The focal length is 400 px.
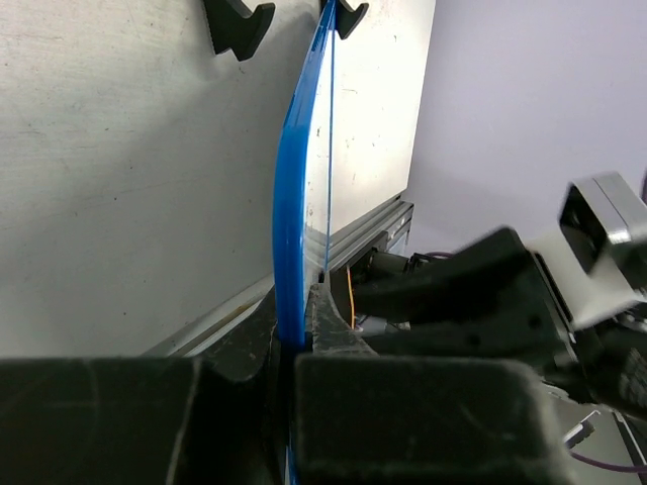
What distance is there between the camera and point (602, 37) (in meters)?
0.625

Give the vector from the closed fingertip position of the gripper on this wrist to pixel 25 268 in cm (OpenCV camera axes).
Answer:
(-10.7, -0.8, 0.2)

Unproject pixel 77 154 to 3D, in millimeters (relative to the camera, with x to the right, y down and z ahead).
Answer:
(-97, -37, 160)

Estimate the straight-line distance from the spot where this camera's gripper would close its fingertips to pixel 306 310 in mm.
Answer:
37

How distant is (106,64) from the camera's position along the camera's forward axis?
0.162 meters

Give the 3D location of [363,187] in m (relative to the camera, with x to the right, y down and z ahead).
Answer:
(0.061, -0.076, 0.515)

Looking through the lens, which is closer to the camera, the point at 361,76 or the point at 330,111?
the point at 330,111

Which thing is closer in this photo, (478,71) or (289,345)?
(289,345)

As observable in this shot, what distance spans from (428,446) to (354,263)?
508mm

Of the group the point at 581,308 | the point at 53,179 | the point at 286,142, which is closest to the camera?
the point at 286,142

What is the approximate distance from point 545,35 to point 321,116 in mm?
535

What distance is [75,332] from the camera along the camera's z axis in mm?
178

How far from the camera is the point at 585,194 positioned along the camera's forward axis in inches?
8.07

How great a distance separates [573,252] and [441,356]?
95 mm

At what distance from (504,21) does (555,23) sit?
7.7cm

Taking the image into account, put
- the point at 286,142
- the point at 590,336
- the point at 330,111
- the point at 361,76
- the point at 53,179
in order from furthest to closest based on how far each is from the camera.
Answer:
the point at 361,76, the point at 330,111, the point at 590,336, the point at 53,179, the point at 286,142

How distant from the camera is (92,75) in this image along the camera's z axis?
0.516 ft

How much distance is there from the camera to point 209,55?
214 millimetres

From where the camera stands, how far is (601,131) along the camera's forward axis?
66.1cm

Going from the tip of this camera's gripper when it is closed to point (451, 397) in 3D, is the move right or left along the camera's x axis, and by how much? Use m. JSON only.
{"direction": "right", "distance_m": 0.016}

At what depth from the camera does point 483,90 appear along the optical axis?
0.713 meters

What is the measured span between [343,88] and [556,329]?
0.285 meters

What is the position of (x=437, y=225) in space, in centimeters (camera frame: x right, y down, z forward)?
(25.3, -4.3, 82.7)

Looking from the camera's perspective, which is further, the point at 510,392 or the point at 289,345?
the point at 289,345

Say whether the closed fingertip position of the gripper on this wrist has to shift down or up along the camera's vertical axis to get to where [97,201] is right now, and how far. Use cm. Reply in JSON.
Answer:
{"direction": "up", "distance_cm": 3.6}

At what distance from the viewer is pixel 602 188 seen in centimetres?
20.4

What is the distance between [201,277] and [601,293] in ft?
0.753
